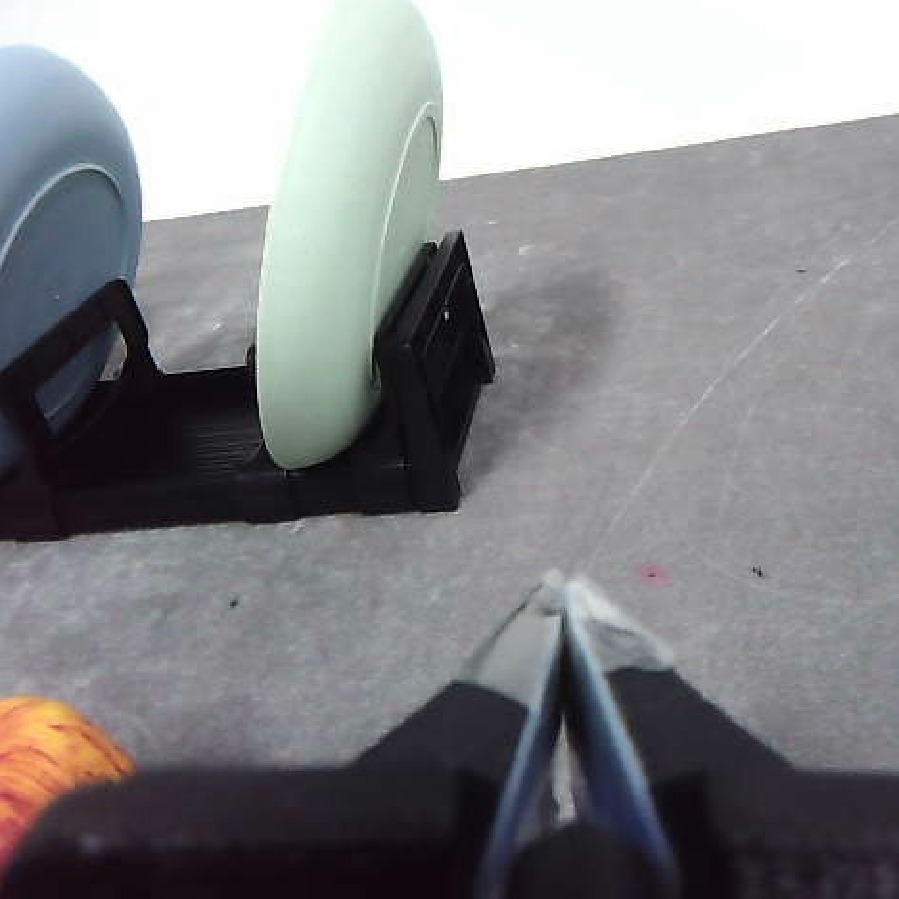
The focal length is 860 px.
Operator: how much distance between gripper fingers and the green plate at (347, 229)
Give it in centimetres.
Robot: 18.7 cm.
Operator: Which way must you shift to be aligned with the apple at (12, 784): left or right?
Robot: Left.
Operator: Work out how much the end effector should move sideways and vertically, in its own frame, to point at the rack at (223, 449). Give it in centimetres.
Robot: Left 16.7 cm; down 8.7 cm.
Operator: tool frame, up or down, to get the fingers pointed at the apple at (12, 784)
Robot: Down.
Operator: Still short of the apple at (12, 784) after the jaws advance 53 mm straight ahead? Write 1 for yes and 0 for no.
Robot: 0
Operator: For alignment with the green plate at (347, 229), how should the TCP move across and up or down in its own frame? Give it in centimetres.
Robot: Left 7.0 cm; up 3.4 cm.
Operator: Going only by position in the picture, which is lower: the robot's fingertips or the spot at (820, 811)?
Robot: The spot at (820, 811).
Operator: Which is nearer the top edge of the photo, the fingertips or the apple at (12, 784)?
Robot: The fingertips.
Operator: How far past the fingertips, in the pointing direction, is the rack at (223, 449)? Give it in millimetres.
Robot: 279 mm.
